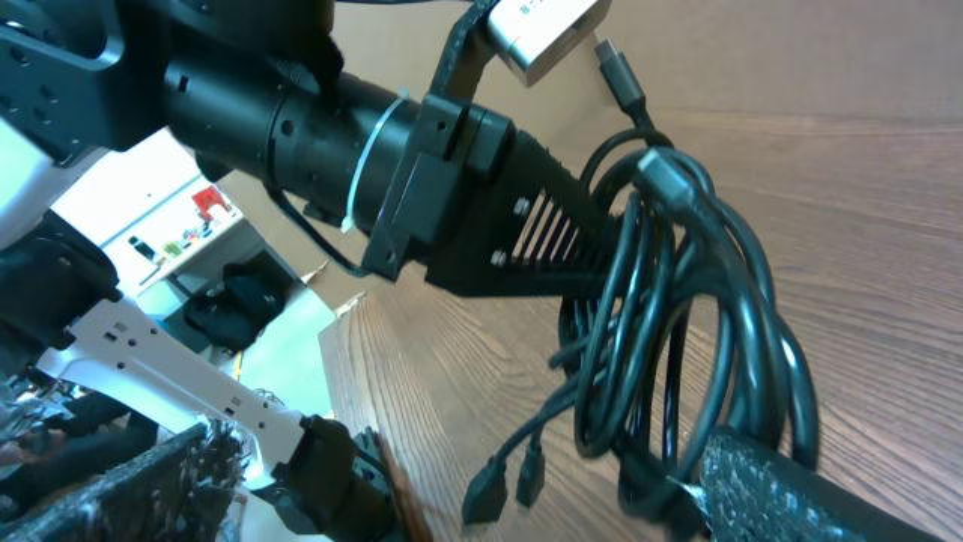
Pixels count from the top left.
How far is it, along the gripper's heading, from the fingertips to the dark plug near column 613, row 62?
146 mm.

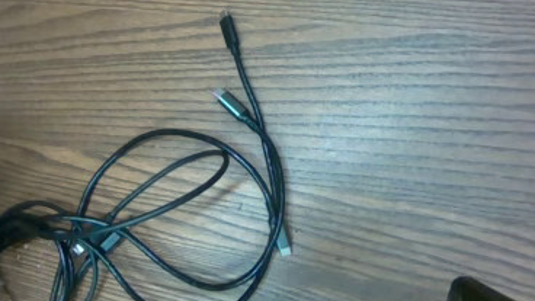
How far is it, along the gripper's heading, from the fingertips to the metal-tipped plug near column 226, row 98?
257 mm.

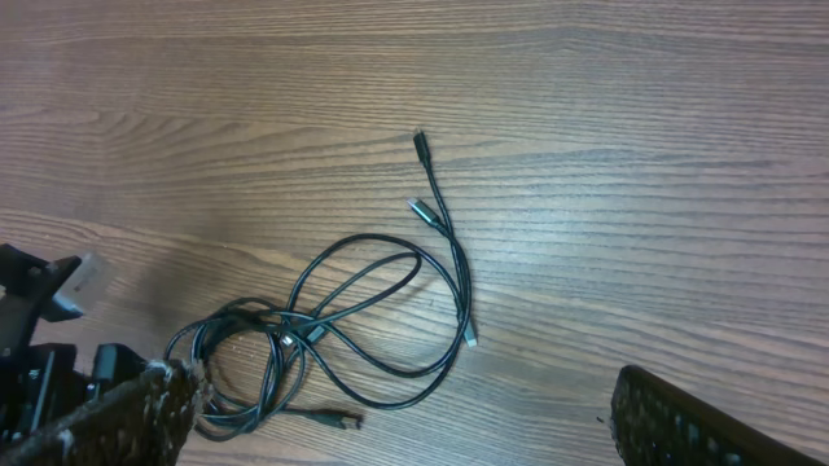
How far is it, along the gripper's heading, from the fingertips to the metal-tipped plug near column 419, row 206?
257 mm.

